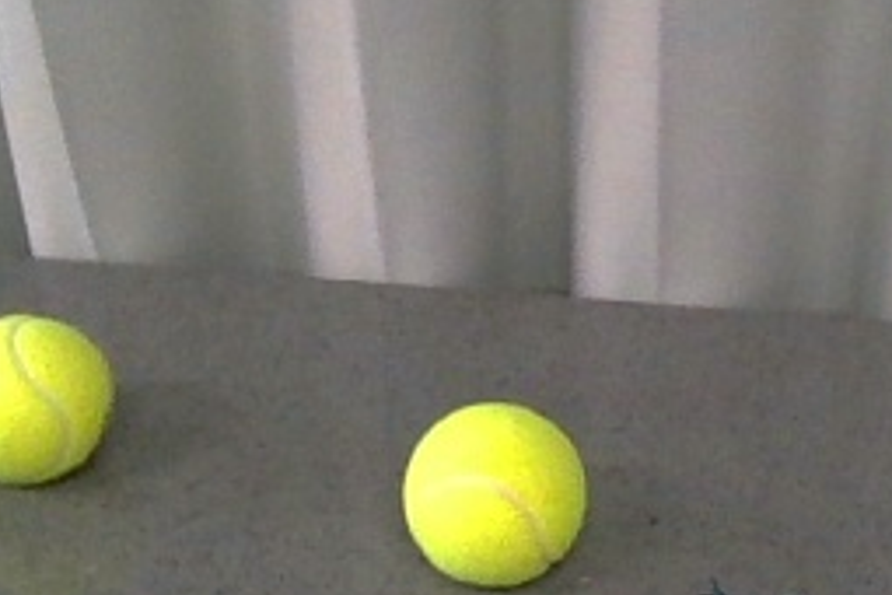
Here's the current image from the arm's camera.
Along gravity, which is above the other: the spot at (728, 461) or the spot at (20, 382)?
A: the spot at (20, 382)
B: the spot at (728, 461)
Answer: A
